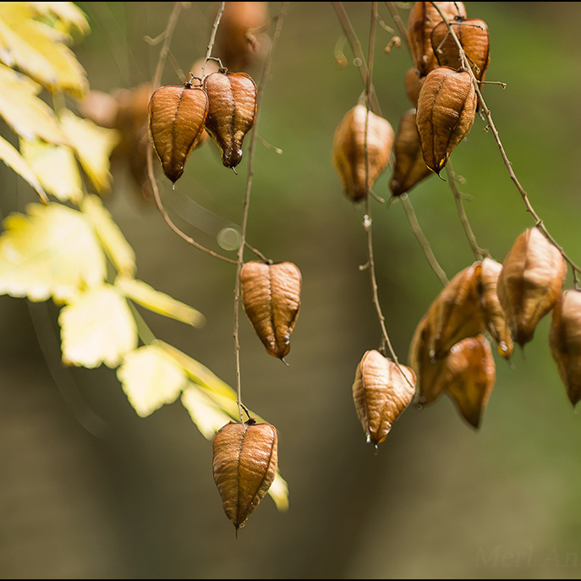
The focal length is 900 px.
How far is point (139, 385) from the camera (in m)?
0.494
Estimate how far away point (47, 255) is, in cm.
51.5
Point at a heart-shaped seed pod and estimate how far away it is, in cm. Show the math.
Location: (244, 467)
Opposite edges: (235, 534), (250, 419)
Apparent size = √((250 − 235)² + (534 − 419)²) = 116 px
Real size ≈ 4.4 cm
Depth = focal length × real size / apparent size = 900 × 4.4 / 116 = 34.1 cm
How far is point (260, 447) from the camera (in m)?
0.344
